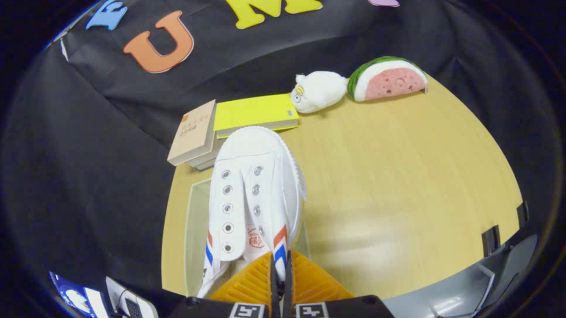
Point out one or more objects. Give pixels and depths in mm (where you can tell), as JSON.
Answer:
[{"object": "white canvas shoe", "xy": [253, 194]}, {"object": "yellow book", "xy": [256, 113], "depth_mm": 583}, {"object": "clear storage box", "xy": [193, 235]}, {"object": "tan book", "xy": [193, 133], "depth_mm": 565}, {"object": "white plush toy", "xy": [317, 92], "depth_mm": 533}, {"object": "watermelon-slice plush", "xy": [388, 79], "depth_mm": 452}]

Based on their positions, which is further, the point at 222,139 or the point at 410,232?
the point at 222,139

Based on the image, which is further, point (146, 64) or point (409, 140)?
point (146, 64)

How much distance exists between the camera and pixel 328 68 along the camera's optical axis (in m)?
0.714

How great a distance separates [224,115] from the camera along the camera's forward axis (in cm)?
58.4

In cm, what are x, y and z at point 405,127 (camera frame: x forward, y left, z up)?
(44.4, -34.4, 10.9)

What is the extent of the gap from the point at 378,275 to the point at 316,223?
191 mm

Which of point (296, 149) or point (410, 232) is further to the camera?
point (296, 149)

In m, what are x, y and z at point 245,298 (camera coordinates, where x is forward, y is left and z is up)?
(0.072, 0.021, -0.085)

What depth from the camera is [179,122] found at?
0.847 meters

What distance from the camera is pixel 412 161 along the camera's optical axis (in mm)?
377

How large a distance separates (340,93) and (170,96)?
2.401 feet

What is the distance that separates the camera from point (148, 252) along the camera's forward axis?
0.641m

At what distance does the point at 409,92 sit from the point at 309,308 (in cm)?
72.5

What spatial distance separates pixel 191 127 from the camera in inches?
23.41

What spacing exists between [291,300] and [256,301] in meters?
0.019

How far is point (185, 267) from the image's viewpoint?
24.4 centimetres

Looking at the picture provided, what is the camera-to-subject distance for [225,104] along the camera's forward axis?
2.070ft
